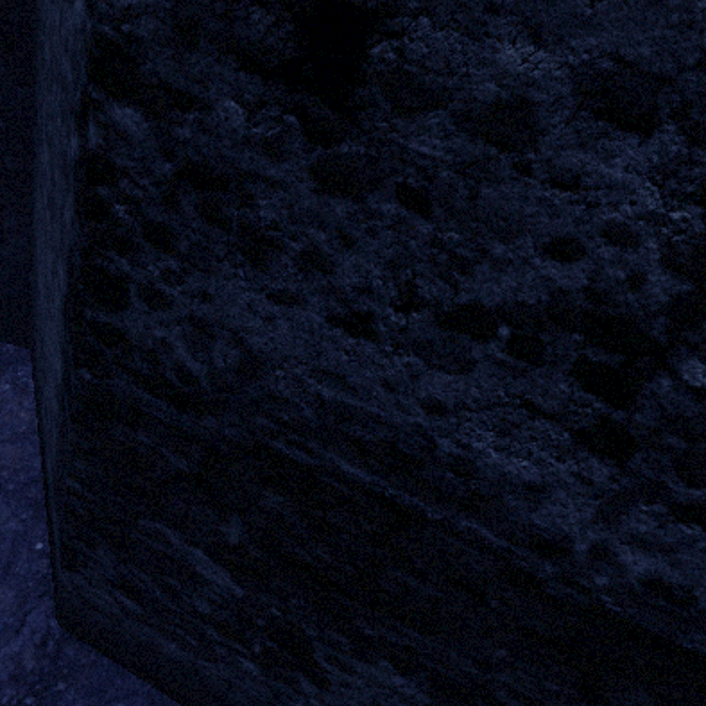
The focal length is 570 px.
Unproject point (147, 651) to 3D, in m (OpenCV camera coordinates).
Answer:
(-1.27, 1.80, 3.59)

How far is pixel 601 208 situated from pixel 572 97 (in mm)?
311

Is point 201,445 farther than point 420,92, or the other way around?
point 201,445

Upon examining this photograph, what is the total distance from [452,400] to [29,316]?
16.5 feet

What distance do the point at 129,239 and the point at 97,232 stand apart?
0.16 metres

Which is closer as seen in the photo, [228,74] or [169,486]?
[228,74]

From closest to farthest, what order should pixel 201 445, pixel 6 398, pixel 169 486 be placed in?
1. pixel 201 445
2. pixel 169 486
3. pixel 6 398

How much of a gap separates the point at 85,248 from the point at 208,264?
614mm

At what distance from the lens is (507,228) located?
173 cm

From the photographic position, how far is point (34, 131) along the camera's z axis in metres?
4.37

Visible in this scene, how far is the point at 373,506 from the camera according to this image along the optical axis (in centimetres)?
242

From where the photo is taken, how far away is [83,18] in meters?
2.05

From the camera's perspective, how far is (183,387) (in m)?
2.47

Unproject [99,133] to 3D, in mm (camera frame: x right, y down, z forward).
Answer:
(-965, -836, 2003)

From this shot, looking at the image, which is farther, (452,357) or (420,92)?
(452,357)

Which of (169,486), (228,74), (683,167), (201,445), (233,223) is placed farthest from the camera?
(169,486)

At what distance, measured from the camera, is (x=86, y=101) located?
2.05 metres

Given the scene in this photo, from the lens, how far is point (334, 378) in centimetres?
219

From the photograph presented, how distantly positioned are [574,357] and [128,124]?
172 cm

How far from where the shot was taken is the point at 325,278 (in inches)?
78.7

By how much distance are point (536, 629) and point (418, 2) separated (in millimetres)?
2277

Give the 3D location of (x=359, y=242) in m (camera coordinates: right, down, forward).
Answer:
(0.01, -0.37, 1.89)

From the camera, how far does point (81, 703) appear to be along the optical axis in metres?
3.58
